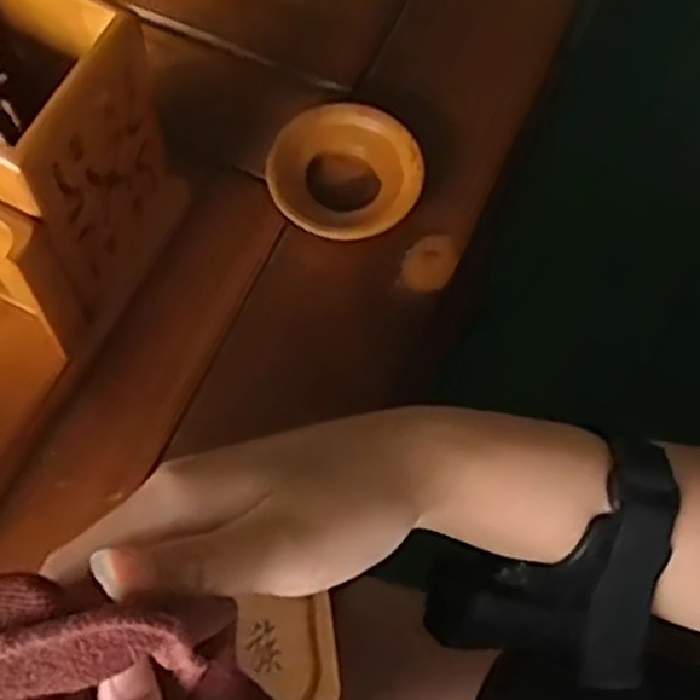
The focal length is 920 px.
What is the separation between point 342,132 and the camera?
1.214 feet

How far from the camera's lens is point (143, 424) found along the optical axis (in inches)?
13.30

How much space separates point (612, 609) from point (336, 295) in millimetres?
155

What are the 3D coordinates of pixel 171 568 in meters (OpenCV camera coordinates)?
(-0.046, 0.056, 0.231)

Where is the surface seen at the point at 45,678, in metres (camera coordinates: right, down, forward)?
(-0.074, 0.079, 0.216)

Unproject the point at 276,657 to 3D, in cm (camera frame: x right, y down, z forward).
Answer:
(-2.3, 9.6, 28.4)

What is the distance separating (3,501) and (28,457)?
17 millimetres

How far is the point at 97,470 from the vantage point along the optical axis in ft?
1.065

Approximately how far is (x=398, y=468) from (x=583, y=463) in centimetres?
7.5

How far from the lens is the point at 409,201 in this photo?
1.179ft

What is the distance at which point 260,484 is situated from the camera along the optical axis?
10.04 inches

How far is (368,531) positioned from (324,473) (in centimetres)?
2.1

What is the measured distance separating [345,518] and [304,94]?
0.676ft

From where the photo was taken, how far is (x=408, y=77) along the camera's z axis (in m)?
0.395

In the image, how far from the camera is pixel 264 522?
9.77 inches

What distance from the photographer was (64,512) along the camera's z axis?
0.313 metres

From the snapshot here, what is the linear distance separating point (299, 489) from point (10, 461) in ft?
0.394

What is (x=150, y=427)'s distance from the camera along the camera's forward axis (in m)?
0.339
